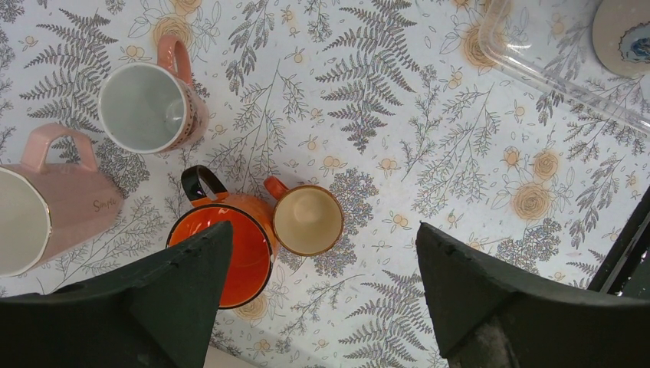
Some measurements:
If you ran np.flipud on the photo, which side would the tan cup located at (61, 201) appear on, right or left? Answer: left
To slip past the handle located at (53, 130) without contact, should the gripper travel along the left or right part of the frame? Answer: right
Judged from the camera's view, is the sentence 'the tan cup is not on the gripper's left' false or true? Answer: false
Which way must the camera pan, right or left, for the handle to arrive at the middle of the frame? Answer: left
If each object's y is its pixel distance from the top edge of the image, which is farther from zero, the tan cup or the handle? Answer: the tan cup
